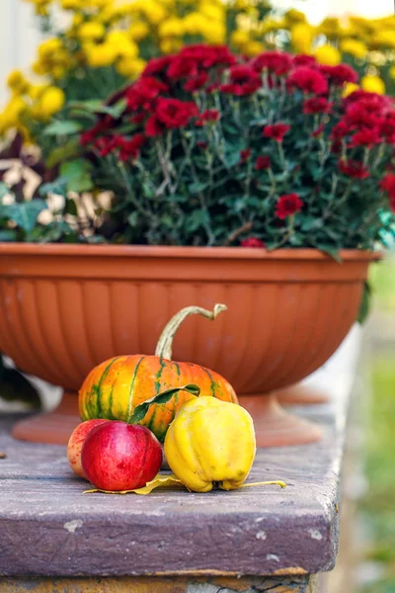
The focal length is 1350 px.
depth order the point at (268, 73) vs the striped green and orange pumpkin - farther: point at (268, 73)
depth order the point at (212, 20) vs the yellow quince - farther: point at (212, 20)
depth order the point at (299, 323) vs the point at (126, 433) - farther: point at (299, 323)
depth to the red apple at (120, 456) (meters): 1.15
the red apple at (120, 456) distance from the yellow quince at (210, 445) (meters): 0.08
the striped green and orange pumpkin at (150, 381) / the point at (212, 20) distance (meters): 0.72
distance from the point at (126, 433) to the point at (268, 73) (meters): 0.54
